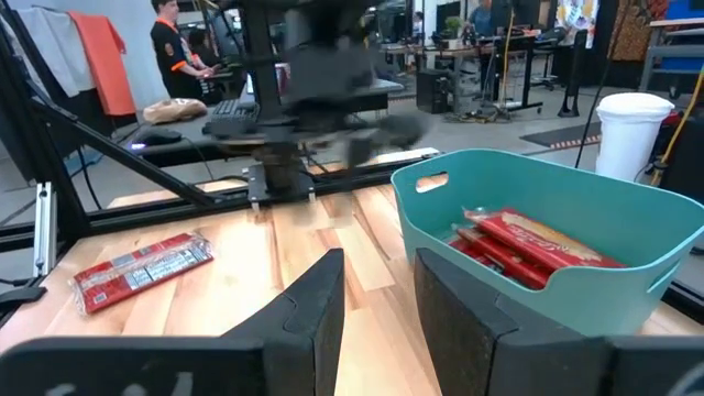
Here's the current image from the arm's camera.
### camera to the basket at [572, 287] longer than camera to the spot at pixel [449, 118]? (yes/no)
no

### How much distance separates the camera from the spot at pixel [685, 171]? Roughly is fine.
70 inches.

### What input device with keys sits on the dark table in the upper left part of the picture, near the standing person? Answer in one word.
Keyboard

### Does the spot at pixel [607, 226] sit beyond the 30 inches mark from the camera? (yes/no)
no

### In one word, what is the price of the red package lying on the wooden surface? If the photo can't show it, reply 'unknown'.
Unknown

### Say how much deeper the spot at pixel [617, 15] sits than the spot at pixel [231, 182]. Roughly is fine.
About 110 inches further away.

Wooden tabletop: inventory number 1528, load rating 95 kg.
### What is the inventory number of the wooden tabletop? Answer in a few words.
Inventory number 1528

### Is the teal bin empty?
No, it holds red packages.

